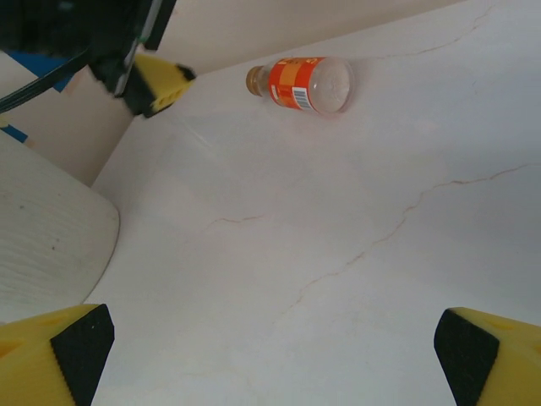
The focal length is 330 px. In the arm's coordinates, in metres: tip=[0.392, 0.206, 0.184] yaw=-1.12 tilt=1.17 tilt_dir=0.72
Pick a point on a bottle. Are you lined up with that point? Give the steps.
Bottle: at (300, 85)
Where the gripper would land if it went straight down: (412, 390)
Gap right in the picture ≈ -0.036 m
Gap up in the picture ≈ 0.280 m
Picture right, in the arm's axes = (cos(yaw), sin(yaw)) = (cos(-1.12), sin(-1.12)) = (0.436, -0.900)
Picture up, in the arm's axes = (-sin(yaw), cos(yaw)) = (0.900, 0.436)
Move = gap right * picture right + gap up * picture up = -0.036 * (0.436, -0.900) + 0.280 * (0.900, 0.436) = (0.236, 0.154) m
Goal = tip + move = (0.392, 0.206) + (0.236, 0.154) = (0.628, 0.360) m
Distance to move = sqrt(0.236^2 + 0.154^2) = 0.282 m
Lined up (within 0.02 m)? 0.282 >= 0.02, so no
